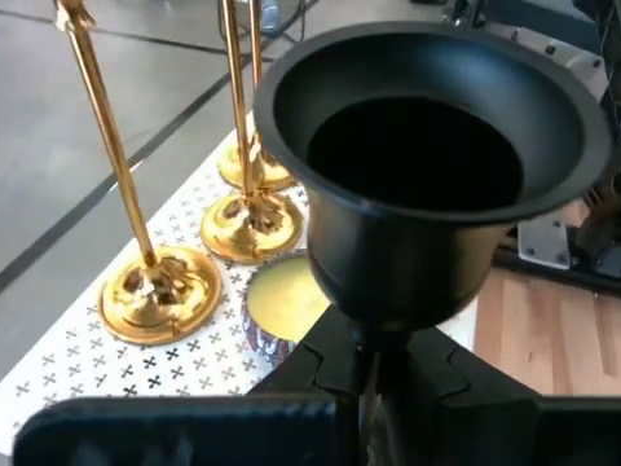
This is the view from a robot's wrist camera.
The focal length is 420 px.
> How far does pixel (141, 379) lie from the point of view of this shot? (in cm) No need to be exact. Tell me briefly.
Close to 21 cm.
> So how far away from us is pixel (471, 379) in this picture? (in cm) No need to be exact. Tell me briefly.
Estimated at 6 cm.
> pixel (296, 224) or pixel (422, 396) nearer to camera
Tell me briefly.
Pixel (422, 396), it seems.
